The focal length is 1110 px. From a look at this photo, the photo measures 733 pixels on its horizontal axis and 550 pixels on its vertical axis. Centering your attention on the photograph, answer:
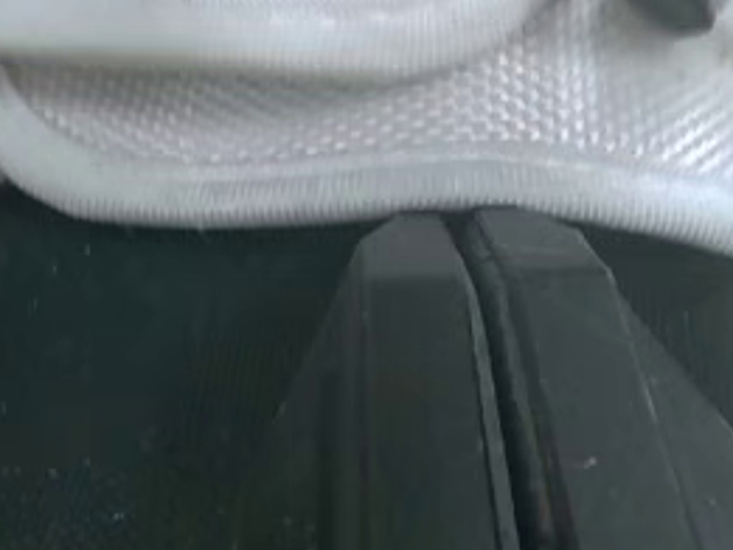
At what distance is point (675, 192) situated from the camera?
0.100 m

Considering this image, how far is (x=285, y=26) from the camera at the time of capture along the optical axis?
100 millimetres

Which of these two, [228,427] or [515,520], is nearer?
[515,520]

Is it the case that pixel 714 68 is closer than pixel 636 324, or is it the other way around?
pixel 636 324

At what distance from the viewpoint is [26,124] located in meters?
0.104

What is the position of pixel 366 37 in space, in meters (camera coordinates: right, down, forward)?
(0.000, -0.022, 0.100)

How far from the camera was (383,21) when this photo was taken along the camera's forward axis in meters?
0.100

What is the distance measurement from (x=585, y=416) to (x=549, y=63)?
0.048 meters

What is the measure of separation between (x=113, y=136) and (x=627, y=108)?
0.048m

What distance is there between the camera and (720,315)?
0.327 ft

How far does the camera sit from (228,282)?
101 mm

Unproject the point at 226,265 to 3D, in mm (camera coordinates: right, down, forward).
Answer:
(-13, -1, 101)

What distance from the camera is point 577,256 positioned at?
8.2 centimetres

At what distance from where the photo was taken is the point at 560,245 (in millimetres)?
85

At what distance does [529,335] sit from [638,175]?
3.7cm

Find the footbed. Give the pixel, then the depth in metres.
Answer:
[110, 425], 0.096 metres
